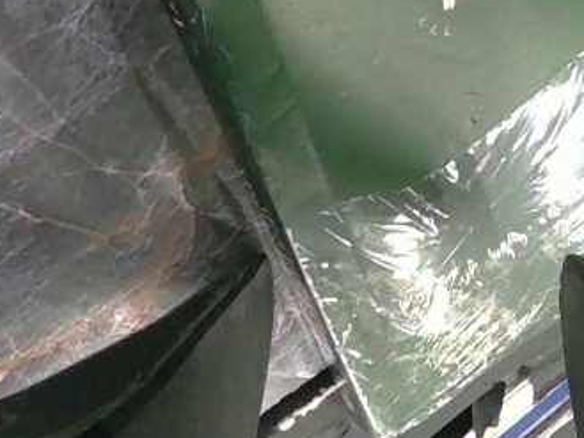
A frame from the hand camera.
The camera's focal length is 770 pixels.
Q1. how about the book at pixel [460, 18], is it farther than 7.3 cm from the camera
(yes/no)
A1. yes

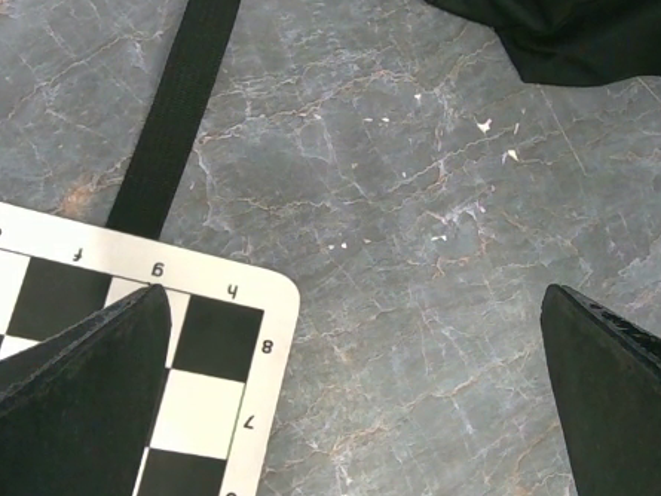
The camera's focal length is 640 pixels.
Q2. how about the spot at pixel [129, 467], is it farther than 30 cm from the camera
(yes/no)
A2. no

